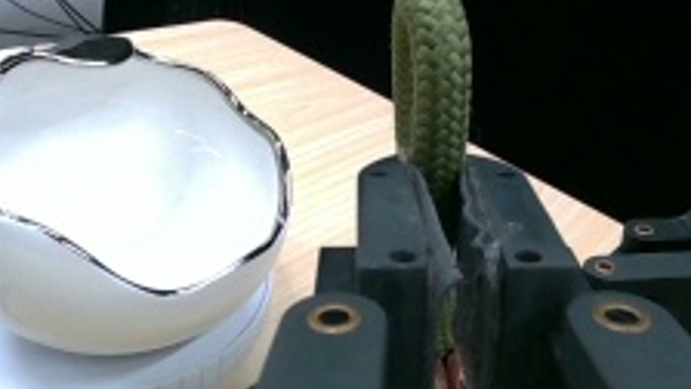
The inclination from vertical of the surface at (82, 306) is 4 degrees.
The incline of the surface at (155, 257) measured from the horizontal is 13 degrees.
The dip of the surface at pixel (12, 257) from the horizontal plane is 85 degrees.
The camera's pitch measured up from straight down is 58 degrees.
